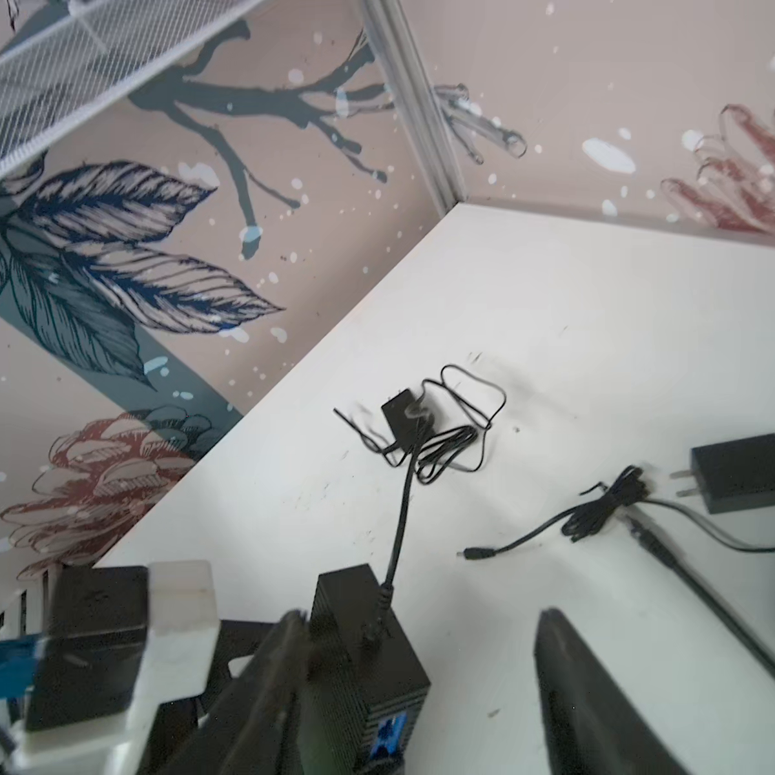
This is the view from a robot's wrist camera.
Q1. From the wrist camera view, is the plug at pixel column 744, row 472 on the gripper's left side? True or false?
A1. false

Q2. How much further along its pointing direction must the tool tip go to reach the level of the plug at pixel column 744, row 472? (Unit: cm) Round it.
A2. 15 cm or so.

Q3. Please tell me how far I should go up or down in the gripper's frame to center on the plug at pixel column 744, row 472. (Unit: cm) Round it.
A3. Move 8 cm down.

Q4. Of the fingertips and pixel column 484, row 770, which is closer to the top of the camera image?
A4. The fingertips are closer to the top edge than pixel column 484, row 770.

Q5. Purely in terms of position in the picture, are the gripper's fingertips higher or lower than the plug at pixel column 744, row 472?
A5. In the picture, the gripper's fingertips appear lower than the plug at pixel column 744, row 472.

